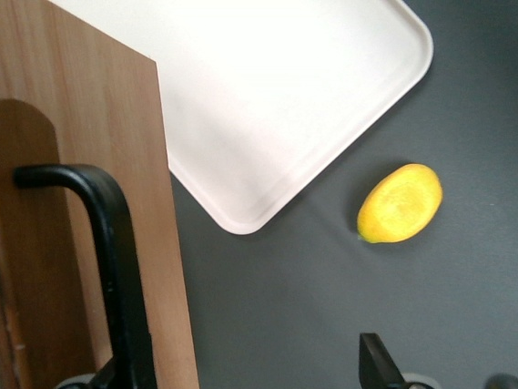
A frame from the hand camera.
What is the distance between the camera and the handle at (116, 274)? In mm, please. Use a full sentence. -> The distance from the camera to the handle at (116, 274) is 108 millimeters.
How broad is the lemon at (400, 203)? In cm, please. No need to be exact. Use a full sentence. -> Edge to edge, the lemon at (400, 203) spans 6 centimeters.
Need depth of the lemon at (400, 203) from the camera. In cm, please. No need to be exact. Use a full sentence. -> In this image, the depth of the lemon at (400, 203) is roughly 31 centimeters.
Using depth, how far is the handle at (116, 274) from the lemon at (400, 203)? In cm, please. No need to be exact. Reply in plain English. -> Straight-line distance, the handle at (116, 274) to the lemon at (400, 203): 26 centimeters.
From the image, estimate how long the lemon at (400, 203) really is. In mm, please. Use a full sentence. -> The overall length of the lemon at (400, 203) works out to 86 millimeters.
